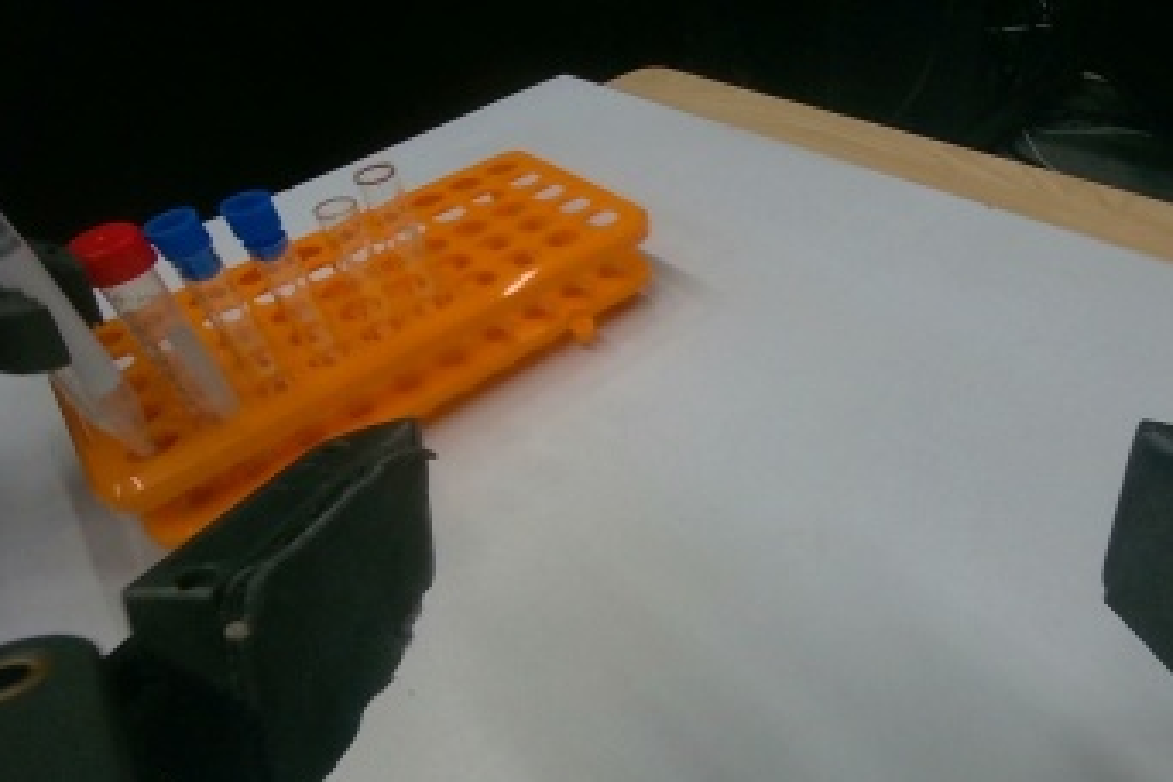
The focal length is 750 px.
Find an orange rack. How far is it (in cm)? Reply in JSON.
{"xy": [529, 265], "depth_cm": 32.8}
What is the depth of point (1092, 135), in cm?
178.5
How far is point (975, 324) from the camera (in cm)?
34.4
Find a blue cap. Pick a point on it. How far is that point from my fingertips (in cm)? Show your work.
Where the fingertips would meet: at (750, 454), depth ≈ 11.2 cm
Blue cap: at (176, 231), depth ≈ 23.4 cm
Ahead = object depth - fingertip depth = 23.4 - 11.2 = 12.2 cm
Right of the fingertips ≈ -17.2 cm
Down from the fingertips ≈ -6.3 cm
Total distance = sqrt(ahead^2 + right^2 + down^2) = sqrt(12.2^2 + (-17.2)^2 + (-6.3)^2) = 22.0 cm
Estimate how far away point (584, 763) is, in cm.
21.6
